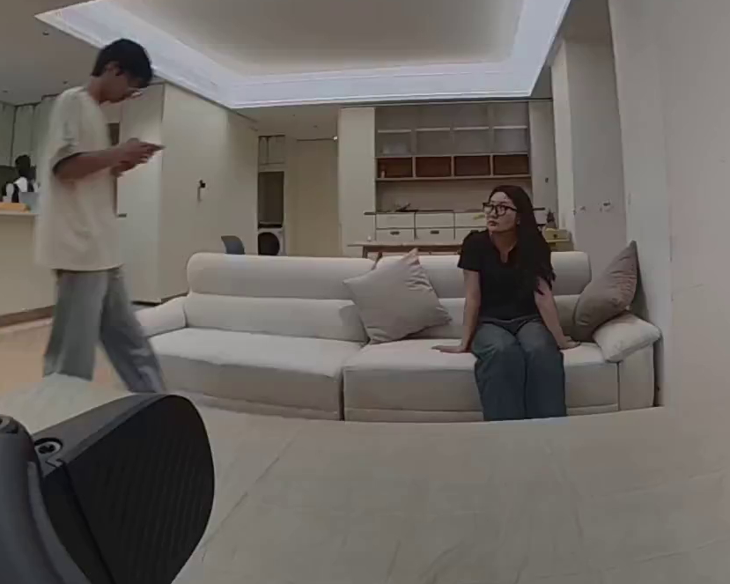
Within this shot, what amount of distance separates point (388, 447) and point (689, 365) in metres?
1.362

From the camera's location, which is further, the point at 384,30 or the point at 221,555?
the point at 384,30

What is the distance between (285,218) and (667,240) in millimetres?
5930

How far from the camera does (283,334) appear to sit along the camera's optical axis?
2.769 metres

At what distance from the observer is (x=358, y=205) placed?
19.701 ft

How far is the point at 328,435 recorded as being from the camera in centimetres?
117.0

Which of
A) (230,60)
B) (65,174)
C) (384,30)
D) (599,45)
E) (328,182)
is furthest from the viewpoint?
(328,182)

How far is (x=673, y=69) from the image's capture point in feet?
5.033

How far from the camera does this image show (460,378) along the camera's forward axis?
202.9cm

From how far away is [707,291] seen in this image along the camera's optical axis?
1.648 metres

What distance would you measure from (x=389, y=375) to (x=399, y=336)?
43.1 cm

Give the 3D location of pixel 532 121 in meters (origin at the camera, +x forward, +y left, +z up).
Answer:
(5.295, -1.911, 1.933)

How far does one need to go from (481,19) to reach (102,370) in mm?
3994

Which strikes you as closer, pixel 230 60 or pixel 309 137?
pixel 230 60

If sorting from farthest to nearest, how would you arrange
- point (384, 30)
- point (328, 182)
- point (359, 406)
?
point (328, 182) > point (384, 30) > point (359, 406)

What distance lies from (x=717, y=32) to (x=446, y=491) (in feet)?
6.396

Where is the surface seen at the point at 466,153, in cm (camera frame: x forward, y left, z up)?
(555.7, -115.8, 158.9)

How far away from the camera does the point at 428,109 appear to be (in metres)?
5.604

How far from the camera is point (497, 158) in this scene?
17.968 feet

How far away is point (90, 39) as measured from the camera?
11.420 feet

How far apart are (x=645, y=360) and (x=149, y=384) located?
2065 mm

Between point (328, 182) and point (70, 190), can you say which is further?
point (328, 182)

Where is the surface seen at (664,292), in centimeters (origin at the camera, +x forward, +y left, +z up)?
(175.5, -116.7, -5.5)
